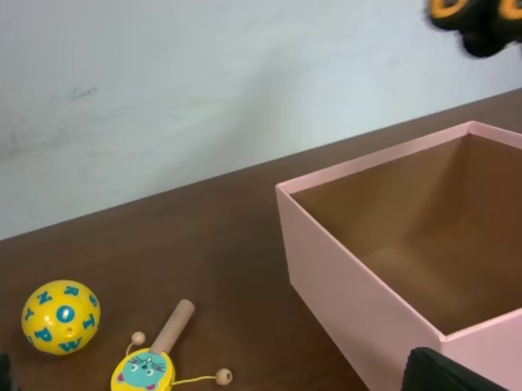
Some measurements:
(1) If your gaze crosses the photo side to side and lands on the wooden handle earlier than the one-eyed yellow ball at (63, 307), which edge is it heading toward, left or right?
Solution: Left
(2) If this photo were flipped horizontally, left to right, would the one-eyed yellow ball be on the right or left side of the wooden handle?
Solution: Right
